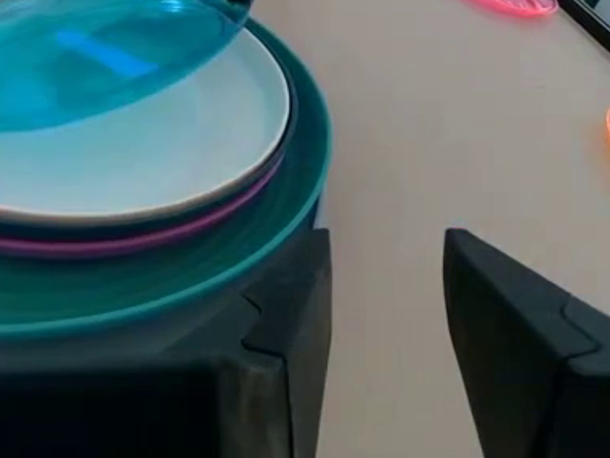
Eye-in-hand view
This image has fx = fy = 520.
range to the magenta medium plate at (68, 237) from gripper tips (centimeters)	12.8
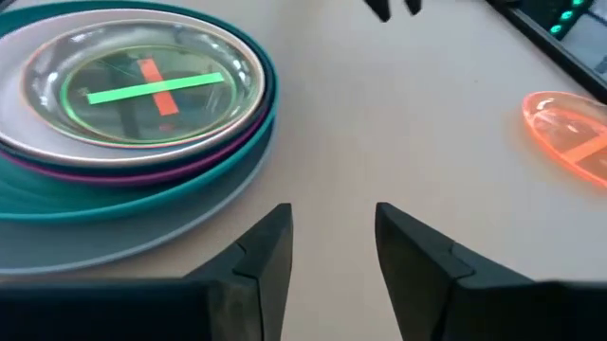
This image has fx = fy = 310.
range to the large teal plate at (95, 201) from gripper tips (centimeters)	15.9
